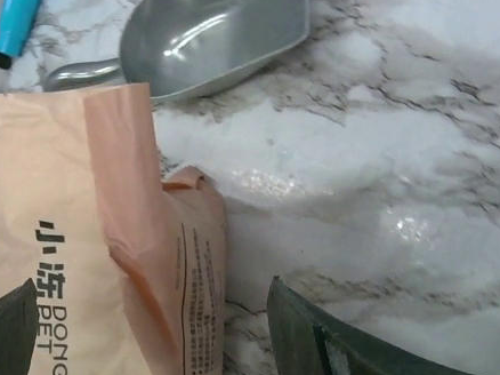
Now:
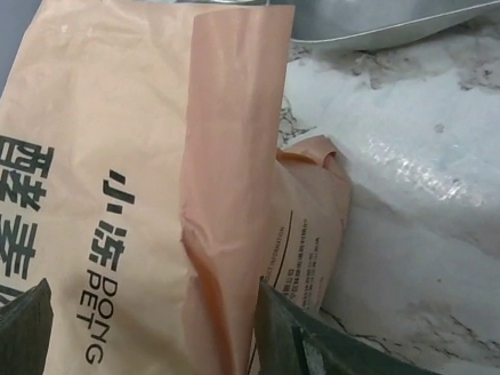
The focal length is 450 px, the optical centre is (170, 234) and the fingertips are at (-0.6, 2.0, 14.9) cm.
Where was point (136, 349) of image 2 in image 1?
[93, 354]
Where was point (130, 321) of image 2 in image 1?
[83, 334]
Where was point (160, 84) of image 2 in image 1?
[66, 148]
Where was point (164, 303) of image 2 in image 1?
[108, 309]
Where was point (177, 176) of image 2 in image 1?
[94, 210]
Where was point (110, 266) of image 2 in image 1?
[56, 296]
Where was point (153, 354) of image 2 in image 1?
[108, 353]
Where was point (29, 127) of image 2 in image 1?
out of view
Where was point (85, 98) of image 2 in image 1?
[6, 171]
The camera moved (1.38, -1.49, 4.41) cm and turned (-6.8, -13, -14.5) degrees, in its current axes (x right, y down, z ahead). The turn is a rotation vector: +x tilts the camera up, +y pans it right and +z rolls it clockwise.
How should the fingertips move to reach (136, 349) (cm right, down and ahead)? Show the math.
Match in image 1: (93, 354)
Lens distortion: small
Without the rotation = (93, 354) rotated by (6.8, 13, 14.5) degrees = (176, 288)
Parallax in y = 288 − 349 = -61 px
Pixels from centre = 288 − 234 = 54 px
Depth = (focal length × move down − pixels from centre × move ahead) ÷ parallax = (450 × (-1.49) − 54 × 4.41) ÷ (-61) = (-670.5 − 238.14) ÷ (-61) = -908.64 ÷ (-61) = 14.9 cm
Right of the camera = (x − centre x) × depth ÷ focal length = (136 − 170) × 14.9 ÷ 450 = -1.1 cm
Down from the camera = (y − centre y) × depth ÷ focal length = (349 − 234) × 14.9 ÷ 450 = 3.8 cm
Offset = (right, down, depth) − fingertips = (-1.1, 3.8, 14.9) − (-0.6, 2.0, 14.9) = (-0.5, 1.8, 0.0) cm
Between the fingers? maybe
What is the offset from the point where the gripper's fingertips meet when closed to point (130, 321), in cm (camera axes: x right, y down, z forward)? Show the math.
Match in image 1: (83, 334)
Lens distortion: small
Without the rotation = (83, 334) rotated by (6.8, 13, 14.5) degrees = (171, 267)
Parallax in y = 267 − 321 = -54 px
Pixels from centre = 267 − 234 = 33 px
Depth = (focal length × move down − pixels from centre × move ahead) ÷ parallax = (450 × (-1.49) − 33 × 4.41) ÷ (-54) = (-670.5 − 145.53) ÷ (-54) = -816.03 ÷ (-54) = 15.1 cm
Right of the camera = (x − centre x) × depth ÷ focal length = (130 − 170) × 15.1 ÷ 450 = -1.3 cm
Down from the camera = (y − centre y) × depth ÷ focal length = (321 − 234) × 15.1 ÷ 450 = 2.9 cm
Offset = (right, down, depth) − fingertips = (-1.3, 2.9, 15.1) − (-0.6, 2.0, 14.9) = (-0.7, 0.9, 0.2) cm
Between the fingers? yes
